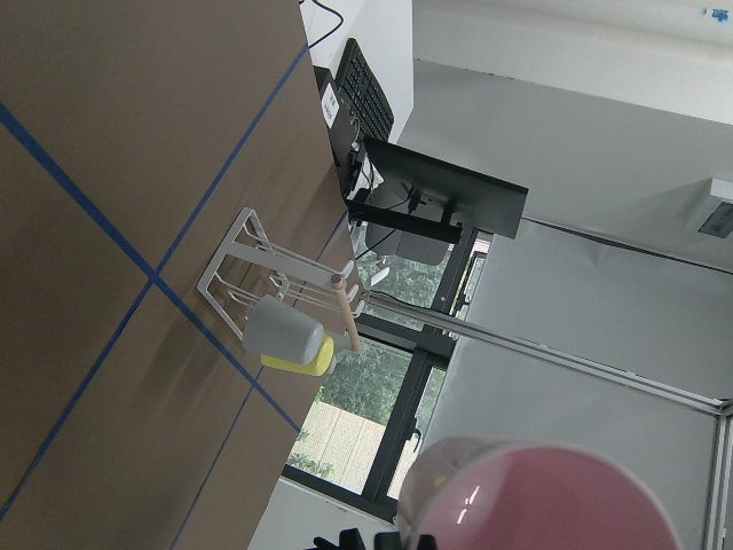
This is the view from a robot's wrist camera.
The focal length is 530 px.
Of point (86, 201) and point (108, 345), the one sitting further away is point (108, 345).
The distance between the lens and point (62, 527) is 56 cm.
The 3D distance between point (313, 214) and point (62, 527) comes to 59 cm.
